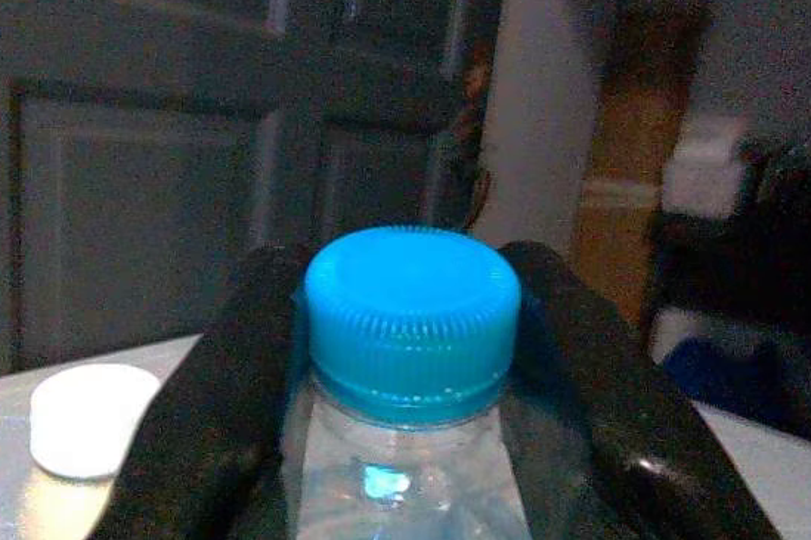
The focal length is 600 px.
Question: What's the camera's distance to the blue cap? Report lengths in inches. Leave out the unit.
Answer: 2.9

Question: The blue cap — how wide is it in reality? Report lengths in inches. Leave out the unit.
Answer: 1.0

